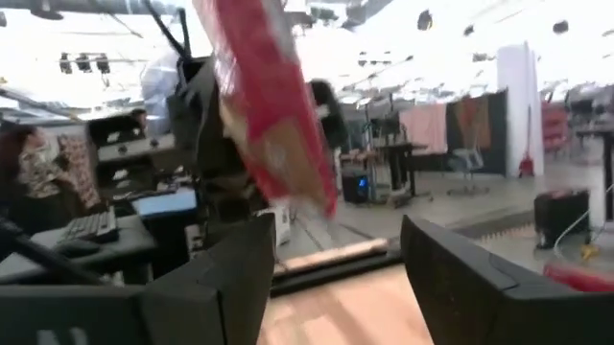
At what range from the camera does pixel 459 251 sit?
0.07 metres

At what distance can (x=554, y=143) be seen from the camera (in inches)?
182.16

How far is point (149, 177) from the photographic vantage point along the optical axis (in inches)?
8.97

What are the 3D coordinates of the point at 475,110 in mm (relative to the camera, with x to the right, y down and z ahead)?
(2622, -1025, 4939)

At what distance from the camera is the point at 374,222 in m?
4.04

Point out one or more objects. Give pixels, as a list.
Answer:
- bag [270, 106]

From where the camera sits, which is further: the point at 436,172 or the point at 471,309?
the point at 436,172

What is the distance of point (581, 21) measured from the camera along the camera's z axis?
430.5 cm

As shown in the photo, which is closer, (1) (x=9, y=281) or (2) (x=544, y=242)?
(1) (x=9, y=281)

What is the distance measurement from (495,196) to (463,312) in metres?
4.99

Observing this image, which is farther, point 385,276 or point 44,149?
point 44,149

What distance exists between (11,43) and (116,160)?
170.24 inches

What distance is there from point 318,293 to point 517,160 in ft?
17.62

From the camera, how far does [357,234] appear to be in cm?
365.4

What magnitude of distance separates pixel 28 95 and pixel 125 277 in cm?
368.8

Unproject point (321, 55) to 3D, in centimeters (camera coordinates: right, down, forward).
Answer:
(15.3, -183.2, 473.8)

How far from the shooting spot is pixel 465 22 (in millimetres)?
4747

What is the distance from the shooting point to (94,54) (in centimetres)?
344.5
